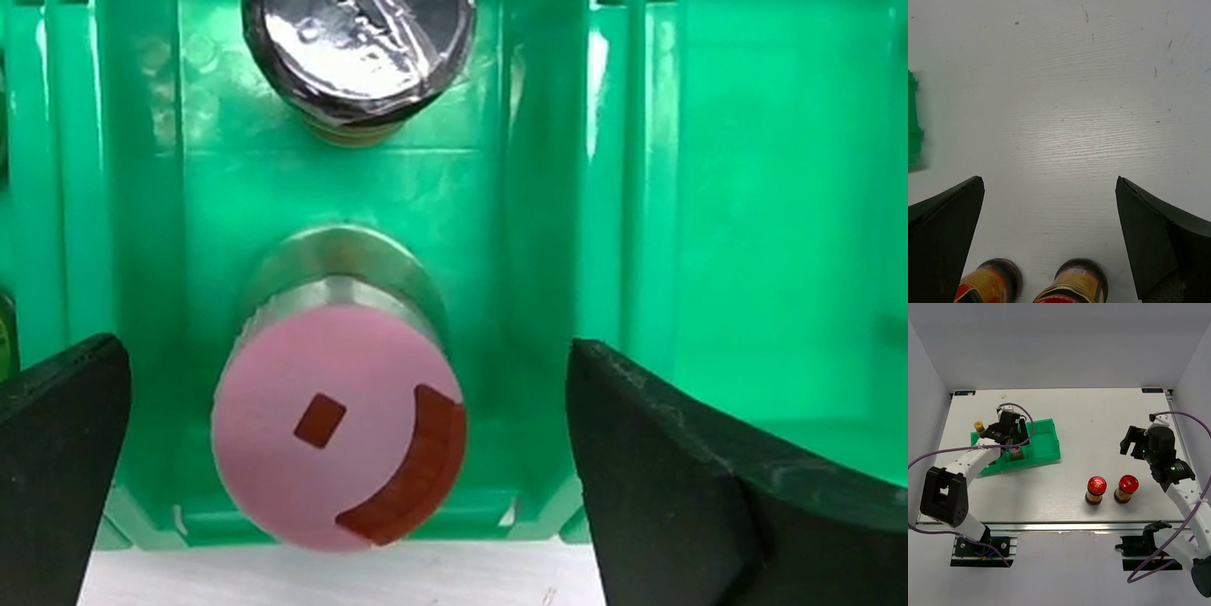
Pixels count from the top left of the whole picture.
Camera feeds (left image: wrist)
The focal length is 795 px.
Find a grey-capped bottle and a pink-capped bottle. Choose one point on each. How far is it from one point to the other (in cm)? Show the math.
Grey-capped bottle: at (358, 0), depth ≈ 13.4 cm
Pink-capped bottle: at (337, 441), depth ≈ 14.2 cm
Offset in the image plane ≈ 7.6 cm
Depth offset = 14.2 - 13.4 = 0.8 cm
Total distance = √(offset in the image plane² + depth offset²) = √(7.6² + 0.8²) = 7.6 cm
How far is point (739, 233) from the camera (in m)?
0.249
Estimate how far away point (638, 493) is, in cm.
10.6
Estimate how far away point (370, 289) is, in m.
0.150
